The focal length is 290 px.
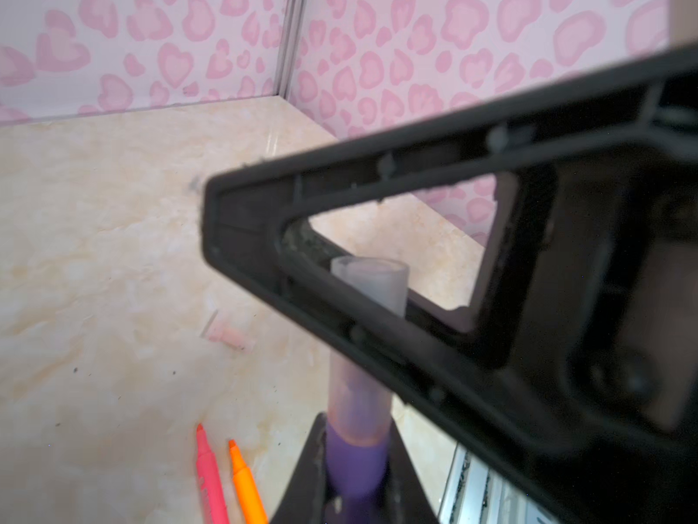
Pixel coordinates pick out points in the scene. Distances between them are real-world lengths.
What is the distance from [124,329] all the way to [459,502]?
0.39 meters

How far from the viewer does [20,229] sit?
0.33 m

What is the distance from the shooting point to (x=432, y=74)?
635mm

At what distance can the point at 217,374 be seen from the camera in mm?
303

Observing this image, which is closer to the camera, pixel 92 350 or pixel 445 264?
pixel 92 350

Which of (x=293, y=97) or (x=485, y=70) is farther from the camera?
(x=293, y=97)

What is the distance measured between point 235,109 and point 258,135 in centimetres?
9.9

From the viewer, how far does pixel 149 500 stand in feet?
0.75

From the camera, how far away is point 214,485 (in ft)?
0.79

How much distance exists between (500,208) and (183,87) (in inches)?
29.31

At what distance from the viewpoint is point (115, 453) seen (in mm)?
239

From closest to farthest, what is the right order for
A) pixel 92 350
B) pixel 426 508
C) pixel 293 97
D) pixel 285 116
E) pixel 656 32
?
pixel 426 508, pixel 92 350, pixel 656 32, pixel 285 116, pixel 293 97

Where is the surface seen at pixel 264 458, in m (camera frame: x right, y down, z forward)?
(-0.078, 0.169, 0.272)

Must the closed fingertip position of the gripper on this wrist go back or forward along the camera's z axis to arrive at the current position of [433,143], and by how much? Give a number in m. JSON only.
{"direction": "back", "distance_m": 0.050}

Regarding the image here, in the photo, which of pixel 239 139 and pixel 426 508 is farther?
pixel 239 139

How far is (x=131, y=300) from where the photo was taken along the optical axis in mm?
320

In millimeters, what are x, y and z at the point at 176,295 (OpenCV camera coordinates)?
(-198, 36, 340)

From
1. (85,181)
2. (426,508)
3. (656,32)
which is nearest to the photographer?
(426,508)

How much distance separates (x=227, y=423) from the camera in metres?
0.28

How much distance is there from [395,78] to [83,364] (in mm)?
723

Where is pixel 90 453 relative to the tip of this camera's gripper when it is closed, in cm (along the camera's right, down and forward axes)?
(-20.4, 9.1, 14.0)

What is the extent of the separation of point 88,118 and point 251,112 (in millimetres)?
301

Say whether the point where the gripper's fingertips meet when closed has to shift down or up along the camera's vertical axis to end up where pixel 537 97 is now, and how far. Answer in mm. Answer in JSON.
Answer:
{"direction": "up", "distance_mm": 70}

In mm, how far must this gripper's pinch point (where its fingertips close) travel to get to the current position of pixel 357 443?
30

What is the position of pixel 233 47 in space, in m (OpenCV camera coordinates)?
(-0.256, -0.445, 0.654)

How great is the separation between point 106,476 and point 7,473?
6.1cm

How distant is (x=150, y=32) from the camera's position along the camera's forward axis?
1.690 feet
